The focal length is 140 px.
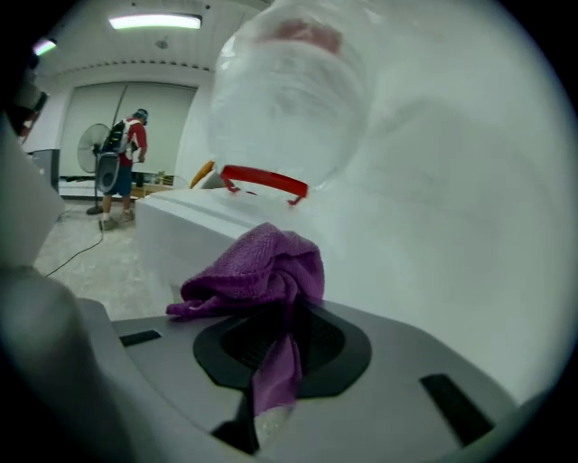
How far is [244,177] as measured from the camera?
15.2 cm

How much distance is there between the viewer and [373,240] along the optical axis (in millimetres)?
309

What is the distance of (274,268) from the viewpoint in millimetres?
100

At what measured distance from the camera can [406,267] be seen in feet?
0.790

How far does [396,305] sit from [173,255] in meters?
0.429

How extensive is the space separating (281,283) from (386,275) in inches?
11.85

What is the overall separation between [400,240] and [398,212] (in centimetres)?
6.6

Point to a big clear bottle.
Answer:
(290, 91)

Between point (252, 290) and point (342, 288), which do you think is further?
point (342, 288)

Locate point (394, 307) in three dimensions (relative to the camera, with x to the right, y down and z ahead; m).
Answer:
(0.242, 0.182, 0.245)

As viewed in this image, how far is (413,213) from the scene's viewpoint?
0.237 m

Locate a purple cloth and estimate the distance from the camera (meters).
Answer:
[263,267], 0.091 meters

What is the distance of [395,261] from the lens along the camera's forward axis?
0.865 feet

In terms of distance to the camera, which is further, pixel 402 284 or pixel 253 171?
pixel 402 284

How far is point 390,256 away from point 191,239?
0.374 metres

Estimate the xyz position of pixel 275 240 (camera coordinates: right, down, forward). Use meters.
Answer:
(-0.011, 0.009, 0.100)

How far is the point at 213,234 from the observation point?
0.385ft

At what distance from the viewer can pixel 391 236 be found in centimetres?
27.6

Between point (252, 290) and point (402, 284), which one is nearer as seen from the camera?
point (252, 290)
